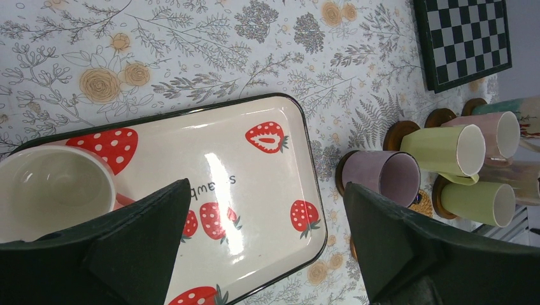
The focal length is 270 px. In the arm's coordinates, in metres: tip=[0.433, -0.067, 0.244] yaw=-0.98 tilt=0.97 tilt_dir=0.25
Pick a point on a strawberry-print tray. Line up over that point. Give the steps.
Strawberry-print tray: pixel (233, 144)
Spot straight below the gripper: (190, 172)
Gap right in the image ≈ 0.057 m
Gap up in the image ≈ 0.038 m
Image right, in the arm's axes = (cos(yaw), sin(yaw)) = (cos(-0.98), sin(-0.98)) = (0.557, -0.830)
Image up, in the arm's axes = (-sin(yaw), cos(yaw)) = (0.830, 0.557)
Move = gap right * image right + gap up * image up = 0.057 * (0.557, -0.830) + 0.038 * (0.830, 0.557) = (0.063, -0.026) m
Goal = tip + move = (0.433, -0.067) + (0.063, -0.026) = (0.496, -0.093) m
Length of the move = sqrt(0.063^2 + (-0.026)^2) = 0.068 m
Already lined up (within 0.02 m)? 0.068 >= 0.02, so no
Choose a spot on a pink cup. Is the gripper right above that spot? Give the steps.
Pink cup: pixel (383, 164)
Spot straight below the gripper: (190, 172)
Gap right in the image ≈ 0.246 m
Gap up in the image ≈ 0.012 m
Image right, in the arm's axes = (cos(yaw), sin(yaw)) = (cos(-0.98), sin(-0.98)) = (0.557, -0.830)
Image up, in the arm's axes = (-sin(yaw), cos(yaw)) = (0.830, 0.557)
Move = gap right * image right + gap up * image up = 0.246 * (0.557, -0.830) + 0.012 * (0.830, 0.557) = (0.147, -0.197) m
Goal = tip + move = (0.433, -0.067) + (0.147, -0.197) = (0.580, -0.264) m
Length of the move = sqrt(0.147^2 + (-0.197)^2) = 0.246 m
Lined up (within 0.02 m)? 0.246 >= 0.02, so no
